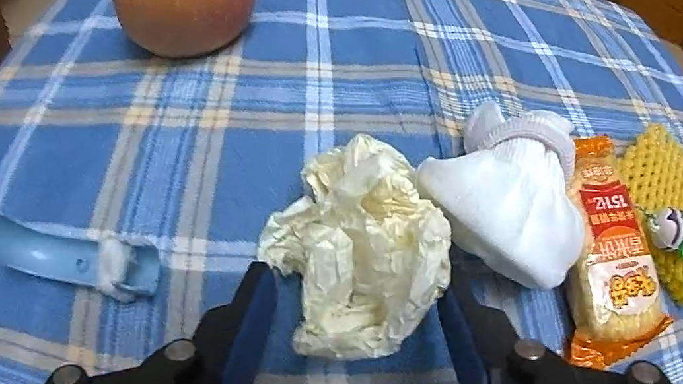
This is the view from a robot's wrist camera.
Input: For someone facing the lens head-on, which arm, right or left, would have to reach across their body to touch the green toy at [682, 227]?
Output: right
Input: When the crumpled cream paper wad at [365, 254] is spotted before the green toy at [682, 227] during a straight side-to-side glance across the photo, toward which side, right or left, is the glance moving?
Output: right
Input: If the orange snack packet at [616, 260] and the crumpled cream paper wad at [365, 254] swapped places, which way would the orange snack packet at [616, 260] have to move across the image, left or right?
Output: left
